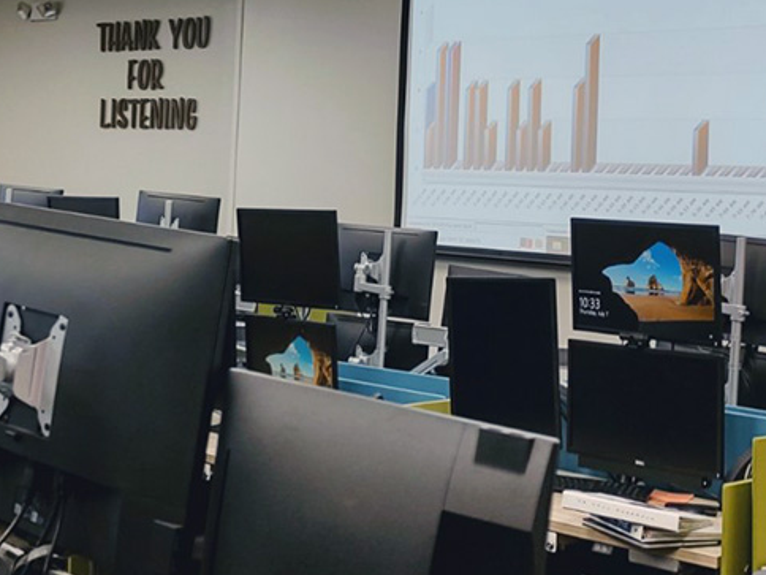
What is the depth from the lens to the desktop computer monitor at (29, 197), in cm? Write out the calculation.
Edges: (0, 188), (61, 194)
True size across the view ≈ 26.3 cm
Apparent size = √((61 − 0)² + (194 − 188)²) = 61 px
Focal length ≈ 1470 px
Depth = focal length × true size ÷ apparent size = 1470 × 26.3 ÷ 61 = 633.8 cm
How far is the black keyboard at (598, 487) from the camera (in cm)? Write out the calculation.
Edges: (556, 481), (651, 492)
True size across the view ≈ 24.6 cm
Apparent size = √((651 − 556)² + (492 − 481)²) = 96 px
Depth = focal length × true size ÷ apparent size = 1470 × 24.6 ÷ 96 = 376.7 cm
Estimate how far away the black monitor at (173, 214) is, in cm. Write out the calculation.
Edges: (136, 206), (219, 216)
True size across the view ≈ 36.1 cm
Apparent size = √((219 − 136)² + (216 − 206)²) = 84 px
Depth = focal length × true size ÷ apparent size = 1470 × 36.1 ÷ 84 = 631.8 cm
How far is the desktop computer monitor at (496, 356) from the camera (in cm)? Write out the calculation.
Edges: (505, 275), (505, 428)
True size across the view ≈ 37.2 cm
Apparent size = 428 − 275 = 153 px
Depth = focal length × true size ÷ apparent size = 1470 × 37.2 ÷ 153 = 357.4 cm
